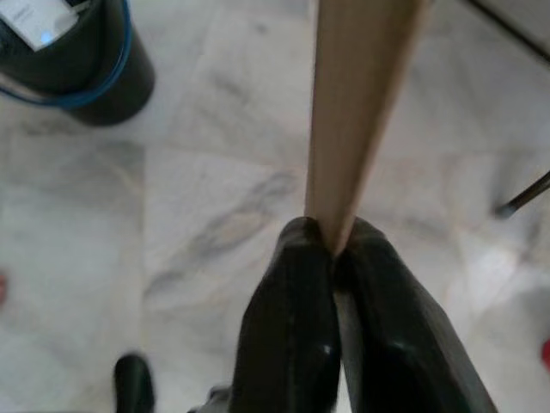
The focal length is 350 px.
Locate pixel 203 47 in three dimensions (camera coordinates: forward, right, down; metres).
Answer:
(0.837, -0.167, -0.370)

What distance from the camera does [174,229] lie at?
2.403ft

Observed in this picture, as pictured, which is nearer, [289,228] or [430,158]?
[289,228]

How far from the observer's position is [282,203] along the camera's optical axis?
726 mm

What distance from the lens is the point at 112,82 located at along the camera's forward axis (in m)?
0.638

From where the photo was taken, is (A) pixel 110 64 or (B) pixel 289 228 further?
(A) pixel 110 64

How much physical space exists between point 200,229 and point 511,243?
0.632 metres

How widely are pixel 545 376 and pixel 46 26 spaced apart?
1139 mm

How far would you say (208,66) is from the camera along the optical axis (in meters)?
0.826

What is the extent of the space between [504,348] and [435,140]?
0.448 metres

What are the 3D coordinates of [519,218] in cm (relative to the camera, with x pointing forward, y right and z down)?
(71.1, 51.1, 3.5)

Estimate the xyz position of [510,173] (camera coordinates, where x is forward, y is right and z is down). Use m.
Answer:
(0.767, 0.531, -0.062)

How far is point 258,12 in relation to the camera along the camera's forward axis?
2.781 ft

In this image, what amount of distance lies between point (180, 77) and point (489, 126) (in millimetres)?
739

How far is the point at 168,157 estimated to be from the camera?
2.572 feet

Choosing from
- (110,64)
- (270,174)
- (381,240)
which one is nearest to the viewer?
(381,240)

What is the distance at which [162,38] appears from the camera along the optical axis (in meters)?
0.849

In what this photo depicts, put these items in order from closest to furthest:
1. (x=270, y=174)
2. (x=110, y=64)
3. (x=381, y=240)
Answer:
(x=381, y=240)
(x=110, y=64)
(x=270, y=174)

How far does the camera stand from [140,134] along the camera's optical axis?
31.97 inches

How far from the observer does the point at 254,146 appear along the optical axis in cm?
76.4

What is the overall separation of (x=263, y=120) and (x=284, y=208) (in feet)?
0.691

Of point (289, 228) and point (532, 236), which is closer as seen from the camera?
point (289, 228)

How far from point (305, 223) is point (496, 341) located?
0.751 metres
